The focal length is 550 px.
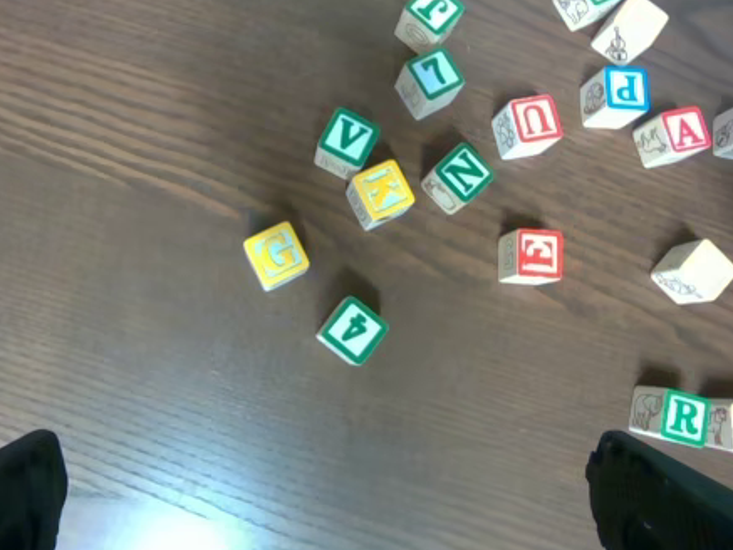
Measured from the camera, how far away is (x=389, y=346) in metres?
0.351

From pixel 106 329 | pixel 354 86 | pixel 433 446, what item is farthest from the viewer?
pixel 354 86

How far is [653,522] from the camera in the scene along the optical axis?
3.13 inches

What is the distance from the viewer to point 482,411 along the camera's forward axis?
356mm

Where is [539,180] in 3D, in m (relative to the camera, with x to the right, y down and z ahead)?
(0.118, -0.065, 0.385)

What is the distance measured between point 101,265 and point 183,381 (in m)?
0.088

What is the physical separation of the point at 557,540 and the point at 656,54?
1.146ft

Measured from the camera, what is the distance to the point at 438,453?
0.347m

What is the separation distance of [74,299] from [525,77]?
0.338 meters

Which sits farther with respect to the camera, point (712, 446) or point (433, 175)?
point (712, 446)

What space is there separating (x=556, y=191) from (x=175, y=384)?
0.928 ft

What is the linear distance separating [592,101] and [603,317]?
14.8 centimetres

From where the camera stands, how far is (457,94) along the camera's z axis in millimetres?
383

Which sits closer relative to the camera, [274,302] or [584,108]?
[274,302]

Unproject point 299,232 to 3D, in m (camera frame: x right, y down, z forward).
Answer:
(-0.044, -0.028, 0.350)

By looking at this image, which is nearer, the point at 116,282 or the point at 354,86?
the point at 116,282

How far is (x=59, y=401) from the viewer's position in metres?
0.311

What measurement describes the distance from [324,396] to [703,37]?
38.7 cm

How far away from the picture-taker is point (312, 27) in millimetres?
372

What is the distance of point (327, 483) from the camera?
0.332 metres

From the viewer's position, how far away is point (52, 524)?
92 mm

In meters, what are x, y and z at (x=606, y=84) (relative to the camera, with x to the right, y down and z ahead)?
(0.157, -0.126, 0.371)

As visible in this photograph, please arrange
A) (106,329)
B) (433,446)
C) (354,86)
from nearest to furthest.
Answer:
1. (106,329)
2. (433,446)
3. (354,86)
